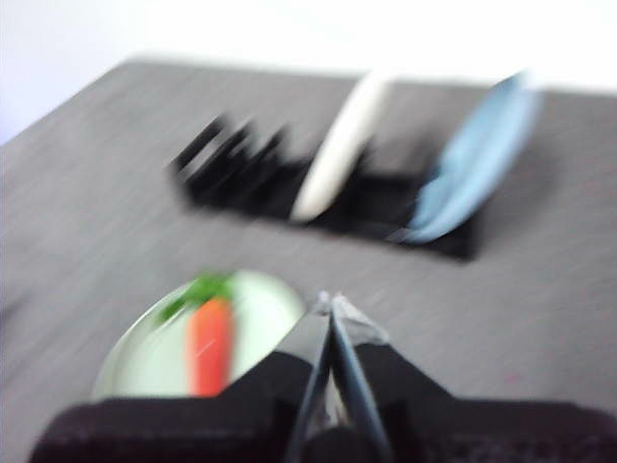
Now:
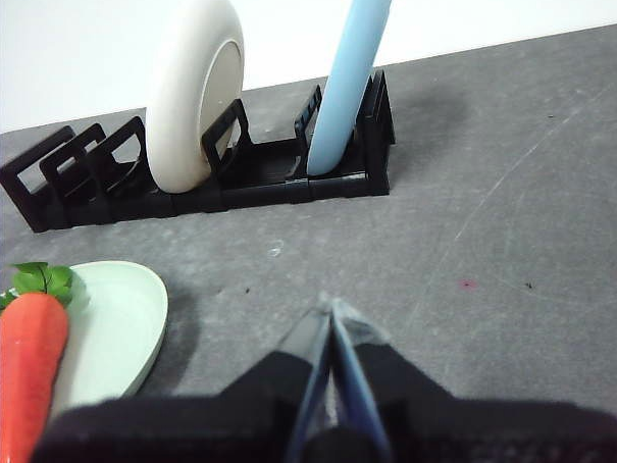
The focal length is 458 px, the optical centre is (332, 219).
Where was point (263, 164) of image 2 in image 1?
[372, 197]
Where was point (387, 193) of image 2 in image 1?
[476, 257]
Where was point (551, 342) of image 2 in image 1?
hidden
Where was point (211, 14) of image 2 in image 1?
[366, 104]
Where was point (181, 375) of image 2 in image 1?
hidden
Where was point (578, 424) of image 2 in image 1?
on the gripper
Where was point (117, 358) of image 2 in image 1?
hidden
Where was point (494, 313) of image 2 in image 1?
hidden
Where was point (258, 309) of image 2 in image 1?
hidden
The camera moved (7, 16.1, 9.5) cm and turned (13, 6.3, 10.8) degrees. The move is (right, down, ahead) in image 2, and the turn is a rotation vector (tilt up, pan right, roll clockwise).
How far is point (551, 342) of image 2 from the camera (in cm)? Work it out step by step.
Match in image 1: hidden, so can't triangulate
Estimated depth ≈ 25.2 cm
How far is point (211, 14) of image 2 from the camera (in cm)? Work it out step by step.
Match in image 1: (366, 104)
Lens distortion: small
With the camera's turn undone = (366, 104) rotated by (-13, -6.3, -10.8) degrees = (304, 210)
Shift in y = 210 - 14 = 196 px
Pixels from centre = 210 - 219 = -9 px
Depth = (focal length × move down - pixels from centre × move ahead) / shift = (458 × 16.1 - (-9) × 9.5) / 196 = (7373.8 - (-85.5)) / 196 = 7459.3 / 196 = 38.1 cm
